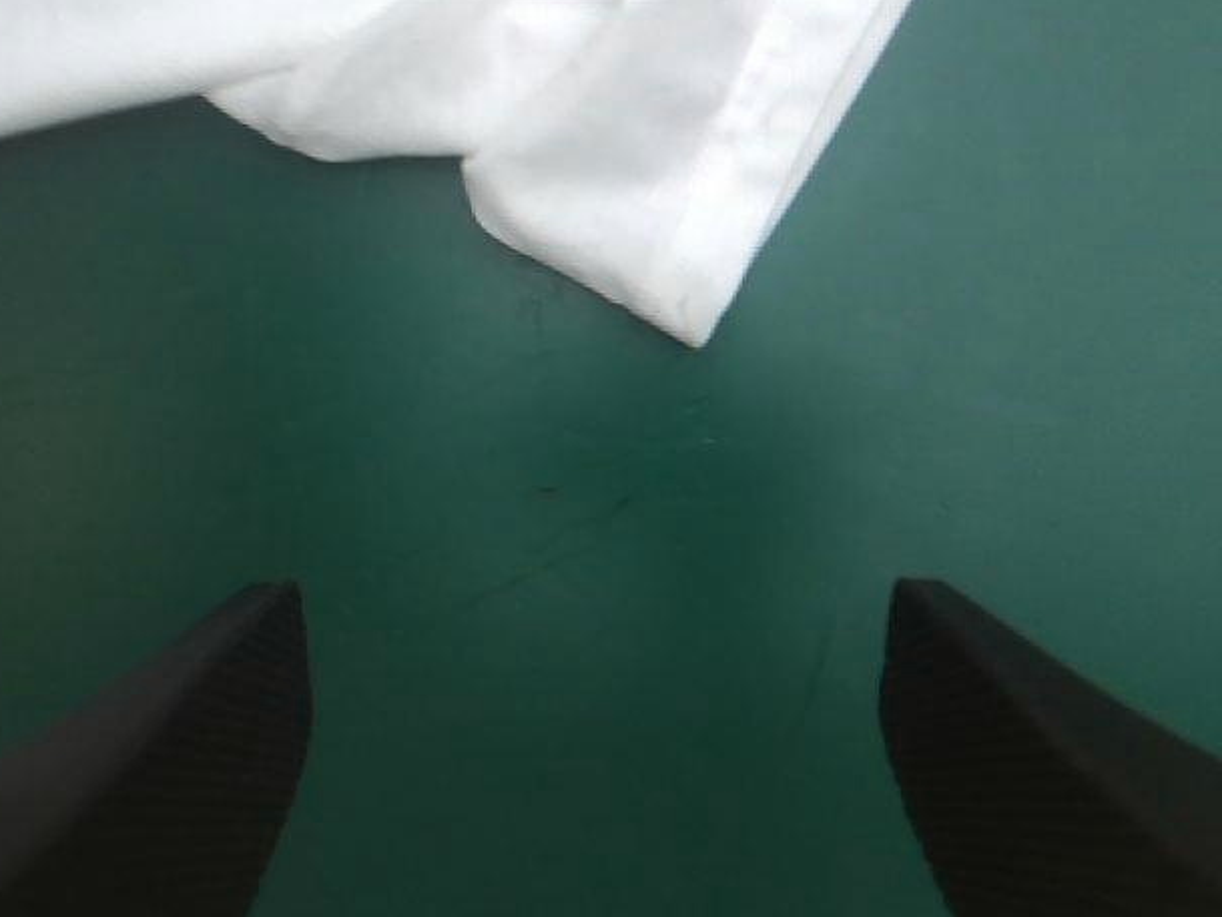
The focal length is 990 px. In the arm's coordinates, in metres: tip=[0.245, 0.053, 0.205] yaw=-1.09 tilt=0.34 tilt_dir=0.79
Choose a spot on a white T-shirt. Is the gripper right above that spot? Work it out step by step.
White T-shirt: pixel (641, 107)
Going straight down, the gripper lands at: (634, 499)
Gap right in the picture ≈ -0.001 m
Gap up in the picture ≈ 0.095 m
Picture right, in the arm's axes = (cos(yaw), sin(yaw)) = (cos(-1.09), sin(-1.09)) = (0.462, -0.887)
Picture up, in the arm's axes = (-sin(yaw), cos(yaw)) = (0.887, 0.462)
Move = gap right × picture right + gap up × picture up = -0.001 × (0.462, -0.887) + 0.095 × (0.887, 0.462) = (0.084, 0.045) m
Goal = tip + move = (0.245, 0.053) + (0.084, 0.045) = (0.329, 0.098) m
Distance to move = √(0.084² + 0.045²) = 0.095 m
Lined up (within 0.02 m)? 0.095 ≥ 0.02, so no
